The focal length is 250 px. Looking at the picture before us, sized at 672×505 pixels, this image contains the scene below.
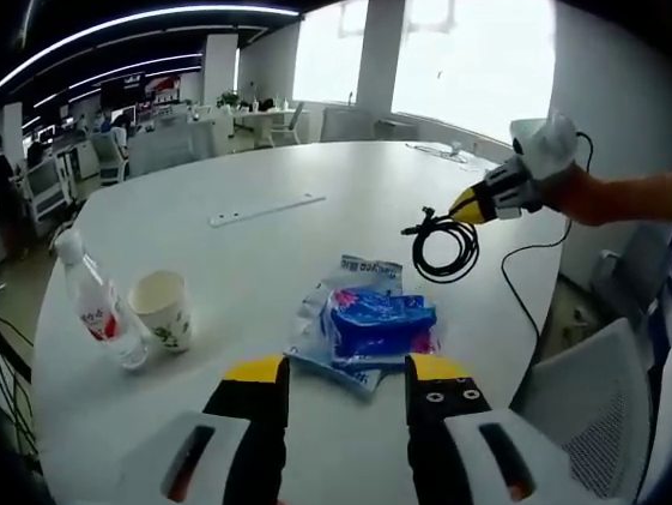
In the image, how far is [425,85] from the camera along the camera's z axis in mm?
2229

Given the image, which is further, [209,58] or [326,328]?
[209,58]

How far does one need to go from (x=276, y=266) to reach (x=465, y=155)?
1.756m

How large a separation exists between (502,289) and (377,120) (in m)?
2.274

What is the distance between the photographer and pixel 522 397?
21.5cm

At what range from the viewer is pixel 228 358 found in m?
0.256

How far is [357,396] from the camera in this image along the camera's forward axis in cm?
23.4

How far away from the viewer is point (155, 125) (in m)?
2.103

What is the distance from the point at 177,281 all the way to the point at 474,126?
268.2cm

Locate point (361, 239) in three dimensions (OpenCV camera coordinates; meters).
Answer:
(0.049, -0.026, 0.488)

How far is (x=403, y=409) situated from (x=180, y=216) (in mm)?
586

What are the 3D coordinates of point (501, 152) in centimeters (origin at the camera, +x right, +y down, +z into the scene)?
(153.6, -92.9, 185.4)

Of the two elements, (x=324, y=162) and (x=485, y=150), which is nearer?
(x=324, y=162)

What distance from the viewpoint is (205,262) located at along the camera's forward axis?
394 mm

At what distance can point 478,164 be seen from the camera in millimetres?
1354

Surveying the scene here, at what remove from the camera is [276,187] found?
68.1 cm

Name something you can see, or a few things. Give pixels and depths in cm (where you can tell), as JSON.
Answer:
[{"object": "soft tissue packs", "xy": [370, 322], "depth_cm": 27.7}, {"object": "coiled black cable", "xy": [447, 247]}]

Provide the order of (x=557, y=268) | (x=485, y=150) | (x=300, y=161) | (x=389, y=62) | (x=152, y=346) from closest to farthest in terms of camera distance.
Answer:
(x=152, y=346)
(x=557, y=268)
(x=300, y=161)
(x=485, y=150)
(x=389, y=62)
